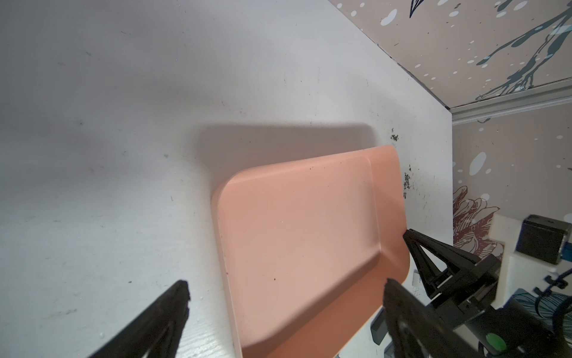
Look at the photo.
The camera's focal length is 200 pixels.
Q1. Is the salmon-pink storage box at column 310, row 226 within 2in of the gripper's line of approach?
A1. no

Q2. Distance the end effector must still advance to draw even with the salmon-pink storage box at column 310, row 226?
A2. Something like 5.0in.

